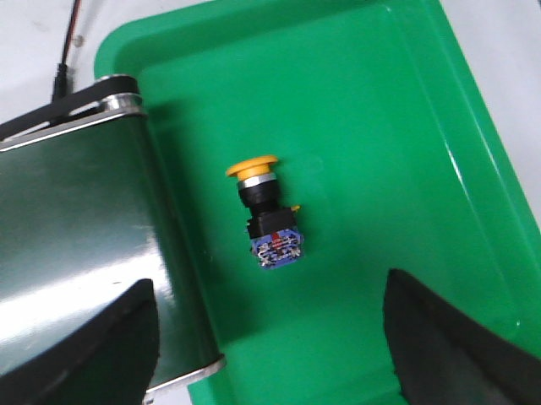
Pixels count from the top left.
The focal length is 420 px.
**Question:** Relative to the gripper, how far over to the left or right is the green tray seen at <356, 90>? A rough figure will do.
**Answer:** 7 cm right.

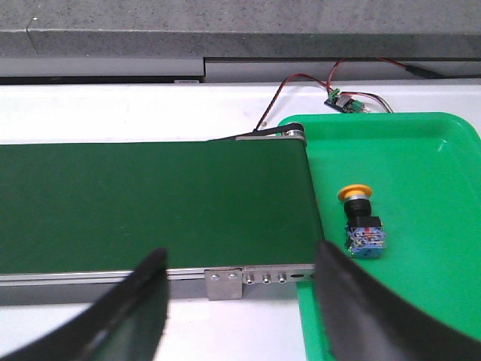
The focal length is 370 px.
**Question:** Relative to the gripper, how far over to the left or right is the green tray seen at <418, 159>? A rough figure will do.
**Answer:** 23 cm right.

